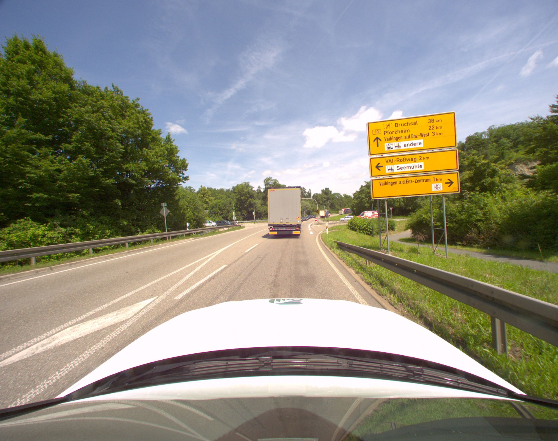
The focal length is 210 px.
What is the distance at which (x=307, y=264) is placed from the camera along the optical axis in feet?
22.7

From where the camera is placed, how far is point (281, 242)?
13.7m

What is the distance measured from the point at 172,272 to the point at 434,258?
8.19m

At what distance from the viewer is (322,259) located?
773cm

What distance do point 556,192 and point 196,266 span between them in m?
15.3

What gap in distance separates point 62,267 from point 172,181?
1070 centimetres

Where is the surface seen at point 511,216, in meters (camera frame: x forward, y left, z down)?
(11.25, -12.30, -0.16)

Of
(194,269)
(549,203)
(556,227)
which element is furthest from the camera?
(549,203)

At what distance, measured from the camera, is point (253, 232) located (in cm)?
2527

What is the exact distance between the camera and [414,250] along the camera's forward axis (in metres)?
8.99

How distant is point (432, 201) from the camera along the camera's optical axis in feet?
75.4

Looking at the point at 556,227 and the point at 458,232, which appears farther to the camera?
the point at 458,232

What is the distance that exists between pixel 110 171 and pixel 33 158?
2.98 m

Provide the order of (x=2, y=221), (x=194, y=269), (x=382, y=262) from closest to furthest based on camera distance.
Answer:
(x=382, y=262), (x=194, y=269), (x=2, y=221)

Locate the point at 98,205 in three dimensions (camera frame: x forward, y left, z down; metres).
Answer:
(12.43, 10.99, -0.80)

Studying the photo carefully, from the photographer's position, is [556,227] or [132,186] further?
[132,186]

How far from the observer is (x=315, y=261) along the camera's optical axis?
7577 millimetres

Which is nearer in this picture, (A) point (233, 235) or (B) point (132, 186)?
(B) point (132, 186)

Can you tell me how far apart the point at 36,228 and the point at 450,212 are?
25.1 metres

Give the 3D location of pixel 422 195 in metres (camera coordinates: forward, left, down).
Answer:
(7.89, -5.26, -0.89)

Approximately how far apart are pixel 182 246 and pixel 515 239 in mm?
18476

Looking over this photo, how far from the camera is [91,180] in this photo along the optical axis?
1162 cm

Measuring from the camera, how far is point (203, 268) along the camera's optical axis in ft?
22.4
